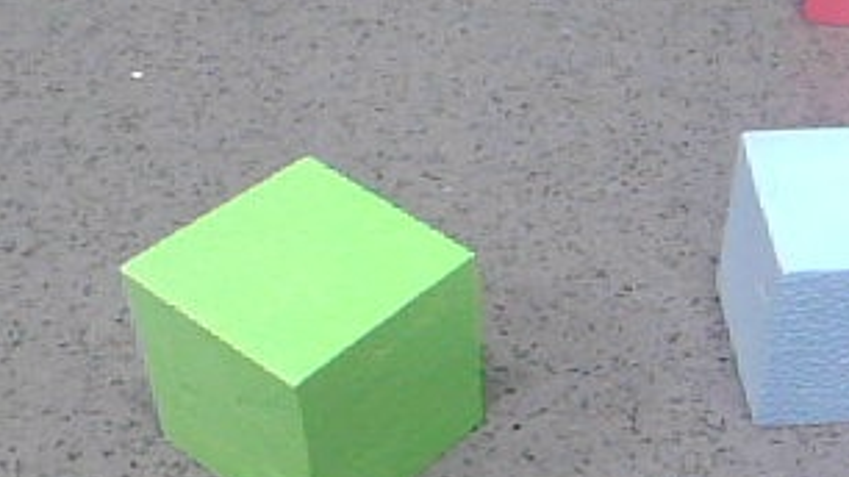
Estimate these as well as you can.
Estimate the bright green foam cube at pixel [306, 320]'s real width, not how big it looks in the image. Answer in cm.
9.0 cm
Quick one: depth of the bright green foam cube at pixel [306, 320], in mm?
313 mm
